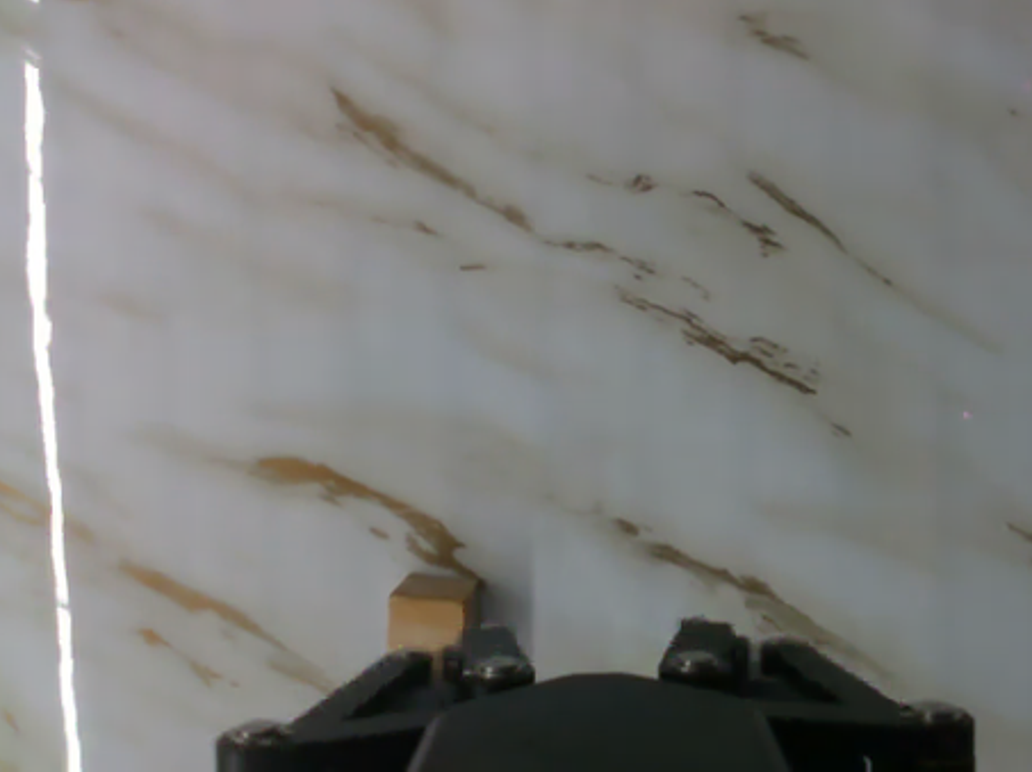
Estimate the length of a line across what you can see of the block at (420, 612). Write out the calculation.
True span ≈ 3.3 cm
Edges: (390, 612), (477, 612)
Span in the image = 477 - 390 = 87 px
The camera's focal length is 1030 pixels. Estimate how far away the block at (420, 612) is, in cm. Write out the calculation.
Depth = focal length × true span / span in the image = 1030 × 3.3 / 87 = 39.1 cm
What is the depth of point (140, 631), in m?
0.440
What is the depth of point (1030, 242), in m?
0.405
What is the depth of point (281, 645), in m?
0.436
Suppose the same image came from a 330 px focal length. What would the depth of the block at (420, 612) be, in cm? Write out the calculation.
Depth = focal length × true span / span in the image = 330 × 3.3 / 87 = 12.5 cm
